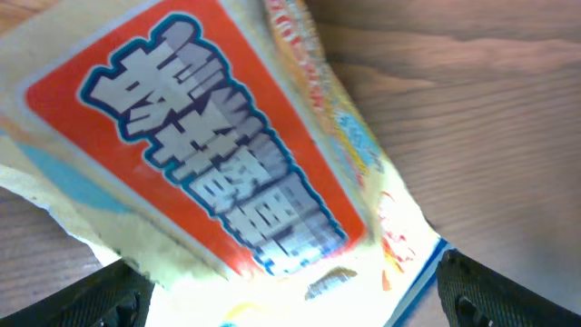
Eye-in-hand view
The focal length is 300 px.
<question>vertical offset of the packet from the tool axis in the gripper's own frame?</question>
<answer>Up by 1.4 inches</answer>
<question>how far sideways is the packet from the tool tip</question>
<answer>Left by 0.9 inches</answer>
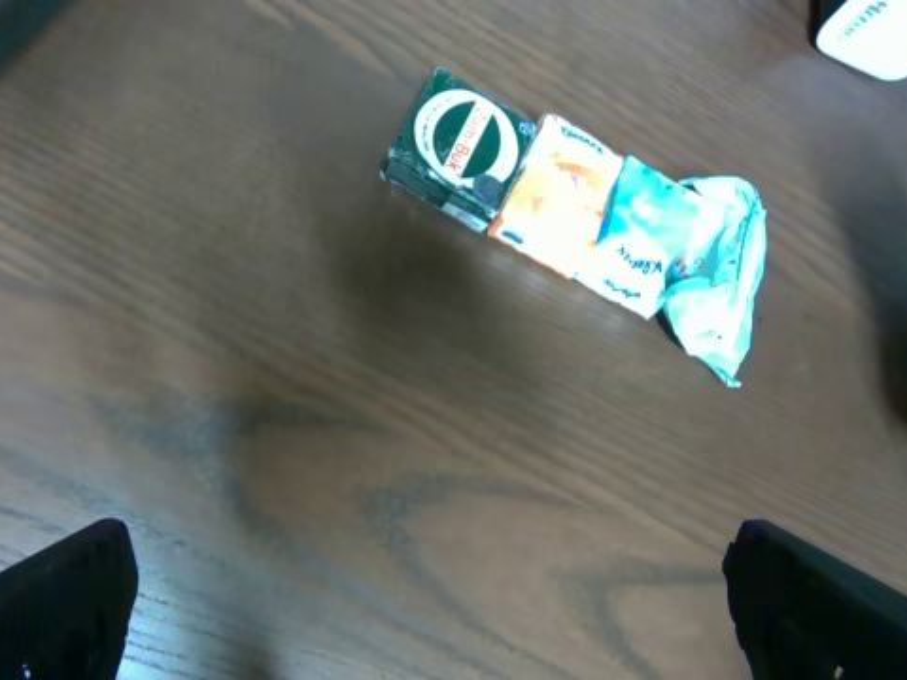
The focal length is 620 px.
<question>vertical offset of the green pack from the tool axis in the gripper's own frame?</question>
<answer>Up by 0.9 inches</answer>
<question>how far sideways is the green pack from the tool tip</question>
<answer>Right by 0.6 inches</answer>
